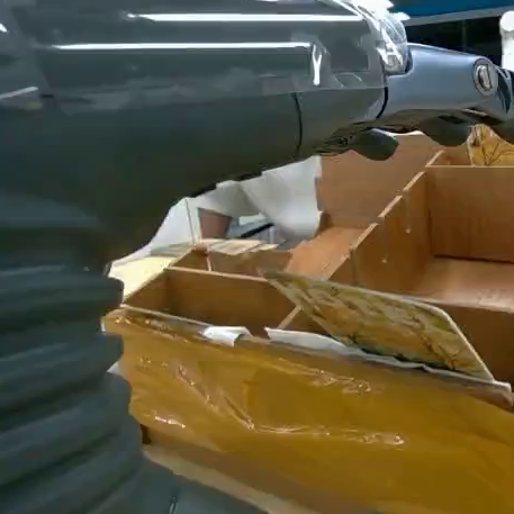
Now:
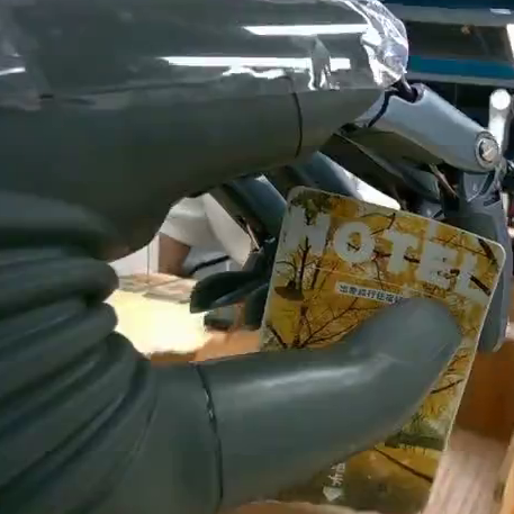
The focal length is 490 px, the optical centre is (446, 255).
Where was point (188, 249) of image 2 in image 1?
[228, 220]
